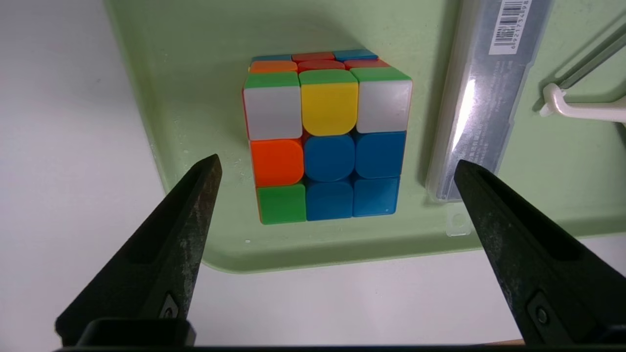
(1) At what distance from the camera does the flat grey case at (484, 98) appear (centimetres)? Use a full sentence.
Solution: The camera is separated from the flat grey case at (484, 98) by 14.9 cm.
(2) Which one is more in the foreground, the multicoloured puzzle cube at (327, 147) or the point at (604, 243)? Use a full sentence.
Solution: Between the multicoloured puzzle cube at (327, 147) and the point at (604, 243), the one more in the foreground is the multicoloured puzzle cube at (327, 147).
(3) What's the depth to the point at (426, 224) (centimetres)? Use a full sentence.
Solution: Seen from the camera, the point at (426, 224) lies at a depth of 20.8 cm.
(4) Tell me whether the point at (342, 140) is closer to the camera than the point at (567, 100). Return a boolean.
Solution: true
